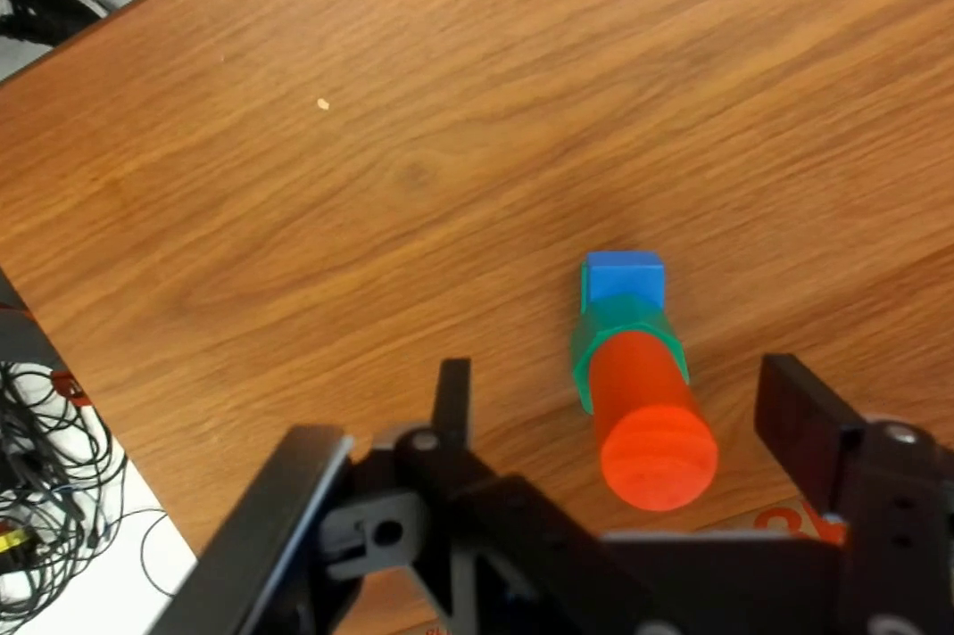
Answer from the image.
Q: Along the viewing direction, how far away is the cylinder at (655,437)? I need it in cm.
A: 17.5
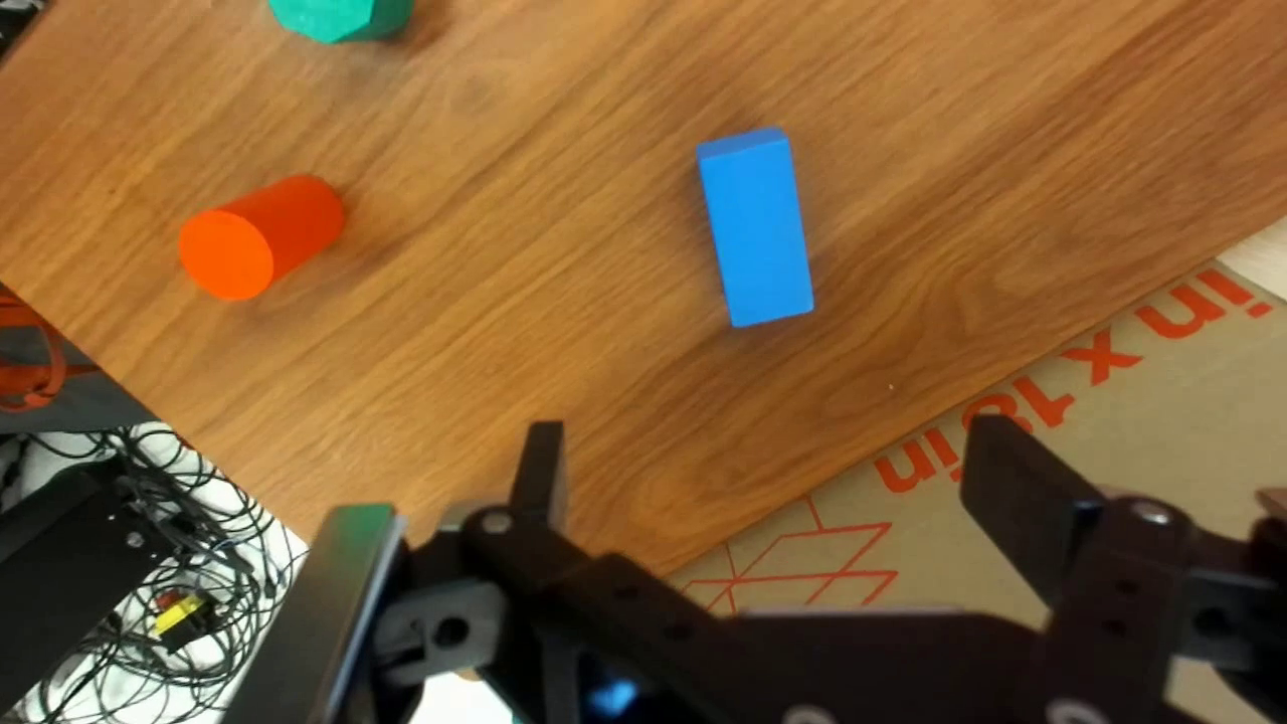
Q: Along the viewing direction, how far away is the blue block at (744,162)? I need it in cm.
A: 23.5
